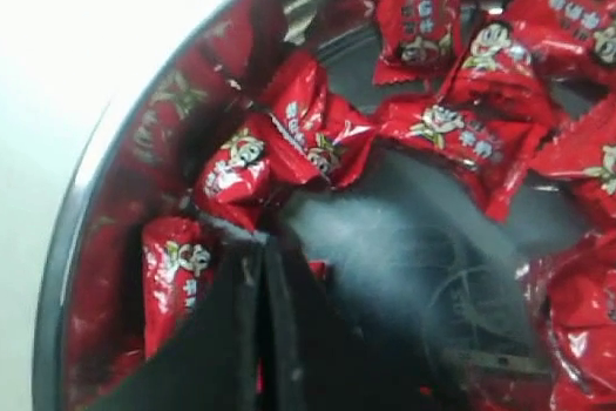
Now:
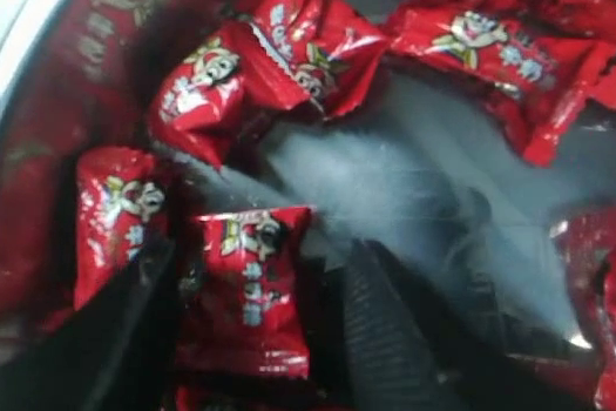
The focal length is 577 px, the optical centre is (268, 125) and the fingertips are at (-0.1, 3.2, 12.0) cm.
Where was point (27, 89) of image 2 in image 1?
[104, 176]
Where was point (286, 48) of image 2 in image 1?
[300, 136]
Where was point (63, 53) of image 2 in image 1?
[128, 145]
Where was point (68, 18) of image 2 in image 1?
[135, 118]
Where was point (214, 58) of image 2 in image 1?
[245, 144]
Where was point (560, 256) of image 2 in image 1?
[522, 292]
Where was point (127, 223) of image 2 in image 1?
[184, 277]
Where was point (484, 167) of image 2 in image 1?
[457, 223]
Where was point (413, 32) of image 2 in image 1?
[395, 120]
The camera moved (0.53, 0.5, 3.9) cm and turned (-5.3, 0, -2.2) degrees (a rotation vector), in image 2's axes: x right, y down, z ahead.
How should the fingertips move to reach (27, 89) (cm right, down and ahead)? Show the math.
In image 1: (104, 176)
Lens distortion: small
Corrected for the turn = (104, 176) rotated by (5.3, 0, 2.2) degrees = (104, 116)
Disparity in x = 104 − 27 = 77 px
Pixels from centre = 104 − 268 = -164 px
Depth = (focal length × move right − pixels from centre × move ahead) ÷ disparity = (577 × 0.53 − (-164) × 3.9) ÷ 77 = (305.81 − (-639.6)) ÷ 77 = 945.41 ÷ 77 = 12.3 cm
Right of the camera = (x − centre x) × depth ÷ focal length = (27 − 268) × 12.3 ÷ 577 = -5.1 cm
Down from the camera = (y − centre y) × depth ÷ focal length = (89 − 125) × 12.3 ÷ 577 = -0.8 cm
From the fingertips = (right, down, depth) − fingertips = (-5.1, -0.8, 12.3) − (-0.1, 3.2, 12.0) = (-5.0, -4.0, 0.3) cm
Would closing now pinch that exact spot? no
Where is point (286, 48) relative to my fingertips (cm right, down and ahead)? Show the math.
In image 1: (300, 136)
Lens distortion: small
Corrected for the turn = (300, 136) rotated by (5.3, 0, 2.2) degrees = (301, 84)
Disparity in y = 84 − 48 = 36 px
Pixels from centre = 84 − 125 = -41 px
Depth = (focal length × move down − pixels from centre × move ahead) ÷ disparity = (577 × 0.5 − (-41) × 3.9) ÷ 36 = (288.5 − (-159.9)) ÷ 36 = 448.4 ÷ 36 = 12.5 cm
Right of the camera = (x − centre x) × depth ÷ focal length = (286 − 268) × 12.5 ÷ 577 = 0.4 cm
Down from the camera = (y − centre y) × depth ÷ focal length = (48 − 125) × 12.5 ÷ 577 = -1.7 cm
From the fingertips = (right, down, depth) − fingertips = (0.4, -1.7, 12.5) − (-0.1, 3.2, 12.0) = (0.5, -4.9, 0.5) cm
Would closing now pinch that exact spot? no
